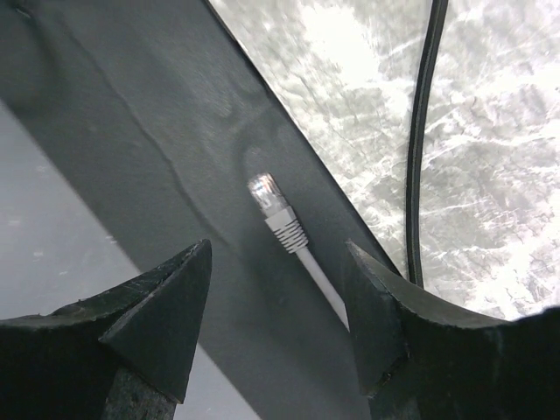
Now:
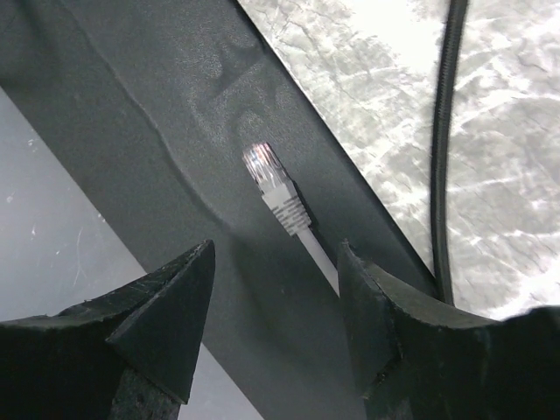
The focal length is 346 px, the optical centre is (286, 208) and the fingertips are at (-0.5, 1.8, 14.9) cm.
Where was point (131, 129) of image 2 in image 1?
[145, 160]
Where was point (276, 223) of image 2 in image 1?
[277, 243]
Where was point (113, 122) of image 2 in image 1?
[127, 152]
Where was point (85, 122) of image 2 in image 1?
[99, 152]
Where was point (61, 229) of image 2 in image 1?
[68, 251]
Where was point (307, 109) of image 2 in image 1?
[304, 146]
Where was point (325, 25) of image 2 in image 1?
[320, 77]
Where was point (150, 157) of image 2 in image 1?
[161, 184]
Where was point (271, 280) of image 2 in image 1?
[271, 293]
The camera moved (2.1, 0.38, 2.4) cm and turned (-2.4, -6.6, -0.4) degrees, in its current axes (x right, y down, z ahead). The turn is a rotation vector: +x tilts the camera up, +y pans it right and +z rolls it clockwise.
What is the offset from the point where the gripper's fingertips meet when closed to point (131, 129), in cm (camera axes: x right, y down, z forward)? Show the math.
Match in image 1: (145, 160)
Lens distortion: small
Without the rotation = (145, 160) rotated by (2.4, 6.6, 0.4) degrees = (189, 146)
Parallax in x = 189 - 131 = 58 px
Pixels from centre = 189 - 286 = -97 px
Depth = (focal length * move right - pixels from centre * move ahead) / parallax = (346 * 2.1 - (-97) * 2.4) / 58 = (726.6 - (-232.8)) / 58 = 959.4 / 58 = 16.5 cm
Right of the camera = (x - centre x) * depth / focal length = (131 - 286) * 16.5 / 346 = -7.4 cm
Down from the camera = (y - centre y) * depth / focal length = (129 - 208) * 16.5 / 346 = -3.8 cm
Offset = (right, down, depth) - fingertips = (-7.4, -3.8, 16.5) - (-0.5, 1.8, 14.9) = (-6.9, -5.6, 1.6) cm
If I closed now, would that point be between the fingertips? no
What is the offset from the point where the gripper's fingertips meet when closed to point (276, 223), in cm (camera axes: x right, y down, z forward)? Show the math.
Match in image 1: (277, 243)
Lens distortion: small
Without the rotation = (277, 243) rotated by (2.4, 6.6, 0.4) degrees = (317, 229)
Parallax in x = 317 - 276 = 41 px
Pixels from centre = 317 - 286 = 31 px
Depth = (focal length * move right - pixels from centre * move ahead) / parallax = (346 * 2.1 - 31 * 2.4) / 41 = (726.6 - 74.4) / 41 = 652.2 / 41 = 15.9 cm
Right of the camera = (x - centre x) * depth / focal length = (276 - 286) * 15.9 / 346 = -0.5 cm
Down from the camera = (y - centre y) * depth / focal length = (223 - 208) * 15.9 / 346 = 0.7 cm
Offset = (right, down, depth) - fingertips = (-0.5, 0.7, 15.9) - (-0.5, 1.8, 14.9) = (0.0, -1.1, 1.0) cm
If I closed now, would that point be between the fingertips? maybe
